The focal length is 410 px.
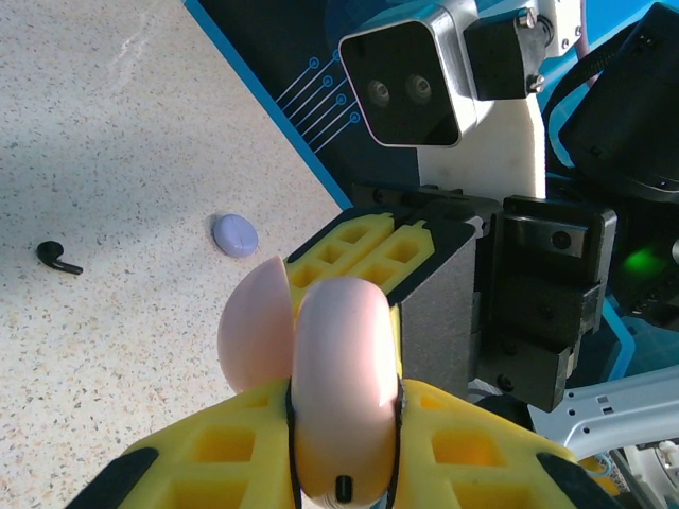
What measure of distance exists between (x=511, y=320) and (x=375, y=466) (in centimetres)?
8.9

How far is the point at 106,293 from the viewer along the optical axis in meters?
0.31

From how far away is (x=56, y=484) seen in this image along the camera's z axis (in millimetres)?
235

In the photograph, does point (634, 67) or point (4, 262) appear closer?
point (634, 67)

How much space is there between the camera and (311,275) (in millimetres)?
135

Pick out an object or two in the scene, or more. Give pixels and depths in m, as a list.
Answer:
- black earbud (49, 251): 0.288 m
- small pink case (337, 371): 0.071 m

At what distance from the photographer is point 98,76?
1.388 ft

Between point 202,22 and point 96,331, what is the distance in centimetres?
58.6

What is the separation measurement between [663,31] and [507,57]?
0.08 meters

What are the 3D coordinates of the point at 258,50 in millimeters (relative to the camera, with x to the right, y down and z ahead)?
(-139, -348, 702)

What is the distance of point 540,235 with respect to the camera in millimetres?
132

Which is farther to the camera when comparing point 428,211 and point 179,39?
point 179,39

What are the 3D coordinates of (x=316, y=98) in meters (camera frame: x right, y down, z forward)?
(-0.038, -0.264, 0.697)

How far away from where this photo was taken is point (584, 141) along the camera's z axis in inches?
6.74

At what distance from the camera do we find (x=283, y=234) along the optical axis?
0.52m

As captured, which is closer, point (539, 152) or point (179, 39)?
point (539, 152)

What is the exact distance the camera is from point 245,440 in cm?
7.0

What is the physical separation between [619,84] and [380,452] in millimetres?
167
